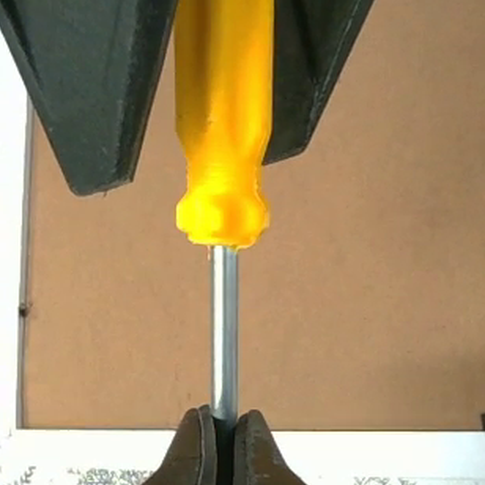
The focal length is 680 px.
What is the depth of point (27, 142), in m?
0.369
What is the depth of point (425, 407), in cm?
26.4
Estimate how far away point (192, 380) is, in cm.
30.6
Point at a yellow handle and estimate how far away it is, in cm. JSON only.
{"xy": [225, 7], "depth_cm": 10.7}
